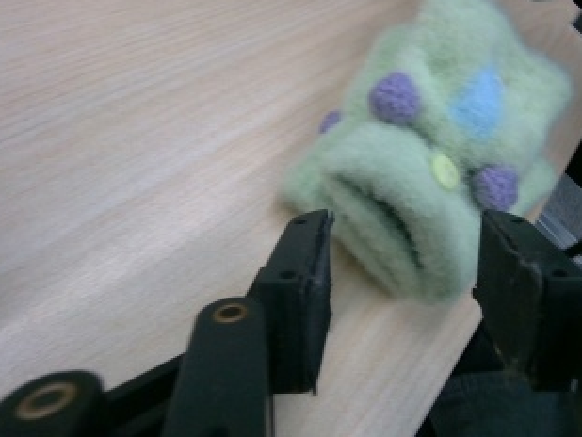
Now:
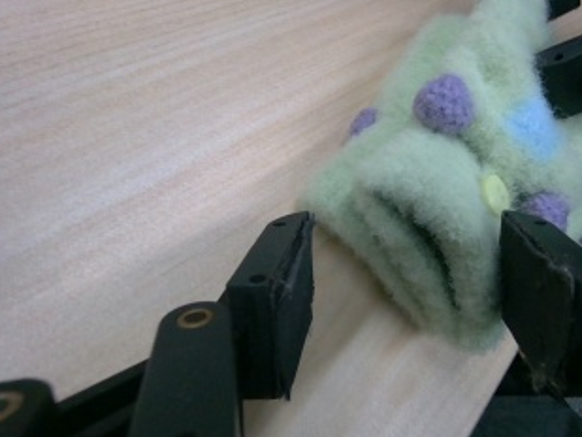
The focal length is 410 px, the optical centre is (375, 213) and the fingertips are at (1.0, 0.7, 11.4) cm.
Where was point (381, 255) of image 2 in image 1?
[350, 231]
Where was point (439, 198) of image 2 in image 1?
[392, 174]
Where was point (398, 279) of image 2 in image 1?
[367, 250]
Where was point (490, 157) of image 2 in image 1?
[437, 140]
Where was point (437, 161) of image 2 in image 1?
[390, 145]
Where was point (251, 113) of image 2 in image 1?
[232, 122]
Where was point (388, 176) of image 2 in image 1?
[347, 160]
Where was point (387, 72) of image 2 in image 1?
[349, 80]
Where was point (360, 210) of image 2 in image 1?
[328, 194]
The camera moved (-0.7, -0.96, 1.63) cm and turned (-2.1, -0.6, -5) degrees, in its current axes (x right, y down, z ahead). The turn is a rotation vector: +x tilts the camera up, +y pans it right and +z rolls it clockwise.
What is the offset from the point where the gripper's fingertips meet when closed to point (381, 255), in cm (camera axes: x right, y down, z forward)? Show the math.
In image 1: (350, 231)
Lens distortion: small
With the camera's turn undone = (350, 231) rotated by (2.1, 0.6, 5) degrees = (354, 214)
Parallax in y = 214 - 255 = -41 px
Pixels from centre = 214 - 213 = 1 px
Depth = (focal length * move down - pixels from centre * move ahead) / parallax = (410 * (-0.96) - 1 * 1.63) / (-41) = (-393.6 - 1.63) / (-41) = -395.23 / (-41) = 9.6 cm
Right of the camera = (x - centre x) * depth / focal length = (381 - 375) * 9.6 / 410 = 0.1 cm
Down from the camera = (y - centre y) * depth / focal length = (255 - 213) * 9.6 / 410 = 1.0 cm
From the fingertips = (right, down, depth) - fingertips = (0.1, 1.0, 9.6) - (1.0, 0.7, 11.4) = (-0.9, 0.3, -1.8) cm
Between the fingers? yes
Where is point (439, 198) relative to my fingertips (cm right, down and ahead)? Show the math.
In image 1: (392, 174)
Lens distortion: small
With the camera's turn undone = (392, 174) rotated by (2.1, 0.6, 5) degrees = (400, 161)
Parallax in x = 400 - 439 = -39 px
Pixels from centre = 400 - 375 = 25 px
Depth = (focal length * move right - pixels from centre * move ahead) / parallax = (410 * (-0.7) - 25 * 1.63) / (-39) = (-287 - 40.75) / (-39) = -327.75 / (-39) = 8.4 cm
Right of the camera = (x - centre x) * depth / focal length = (439 - 375) * 8.4 / 410 = 1.3 cm
Down from the camera = (y - centre y) * depth / focal length = (198 - 213) * 8.4 / 410 = -0.3 cm
From the fingertips = (right, down, depth) - fingertips = (1.3, -0.3, 8.4) - (1.0, 0.7, 11.4) = (0.3, -1.0, -3.0) cm
Between the fingers? no
